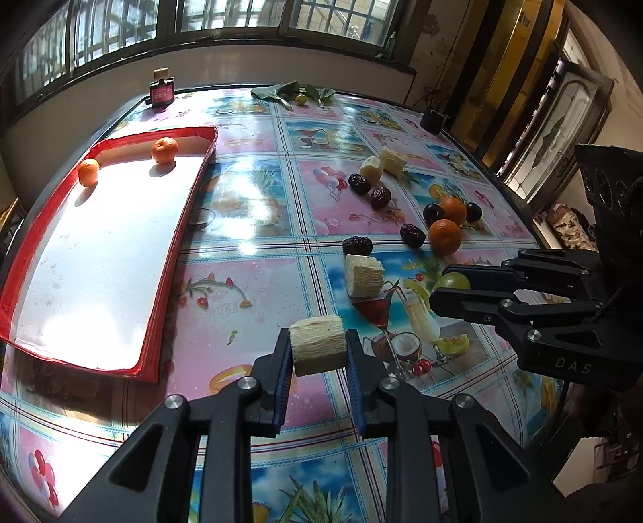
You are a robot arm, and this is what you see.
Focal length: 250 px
Operator: Which horizontal direction in the image must a gripper holding the white cut chunk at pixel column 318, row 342 go to deliver it to the green grape at pixel column 454, row 280, left or right?
Robot: right
Operator: After rotating the photo 90 degrees clockwise, is the green grape at pixel column 454, row 280 lower or higher than the white cut chunk?
Robot: lower
